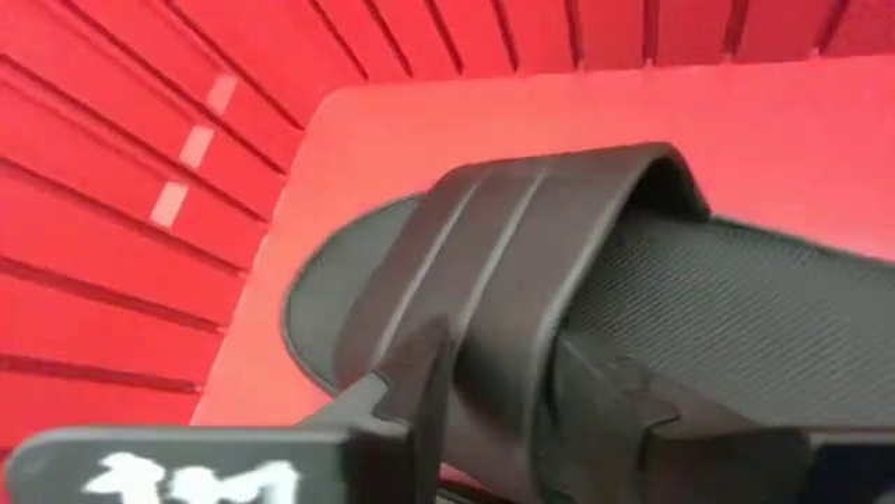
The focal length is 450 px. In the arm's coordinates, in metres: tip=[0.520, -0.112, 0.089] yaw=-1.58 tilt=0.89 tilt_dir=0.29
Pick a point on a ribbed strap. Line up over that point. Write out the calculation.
Ribbed strap: pixel (539, 266)
Where the gripper would land: (492, 329)
Error right in the picture ≈ 0.013 m
Error up in the picture ≈ 0.013 m
Picture right, in the arm's axes = (cos(yaw), sin(yaw)) = (cos(-1.58), sin(-1.58)) = (-0.009, -1.000)
Picture up, in the arm's axes = (-sin(yaw), cos(yaw)) = (1.000, -0.009)
Move = error right * picture right + error up * picture up = 0.013 * (-0.009, -1.000) + 0.013 * (1.000, -0.009) = (0.013, -0.013) m
New position = tip + move = (0.520, -0.112) + (0.013, -0.013) = (0.533, -0.125) m
Distance to move = sqrt(0.013^2 + (-0.013)^2) = 0.018 m
Already lined up (within 0.02 m)? 0.018 < 0.02, so yes
